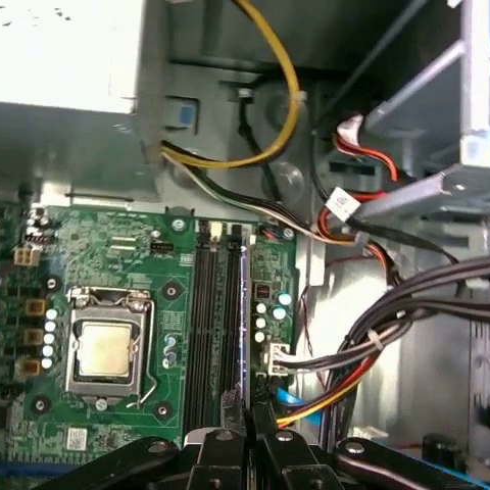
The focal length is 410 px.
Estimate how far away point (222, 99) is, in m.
0.284
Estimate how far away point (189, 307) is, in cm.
25.9
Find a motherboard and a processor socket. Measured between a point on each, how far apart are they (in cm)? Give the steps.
Motherboard: at (85, 331), depth ≈ 24.7 cm
Processor socket: at (112, 321), depth ≈ 25.1 cm
Gap across the image ≈ 1.7 cm
Depth gap = 25.1 - 24.7 = 0.4 cm
Total distance = √(gap across the image² + depth gap²) = √(1.7² + 0.4²) = 1.7 cm
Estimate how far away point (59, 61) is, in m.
0.122
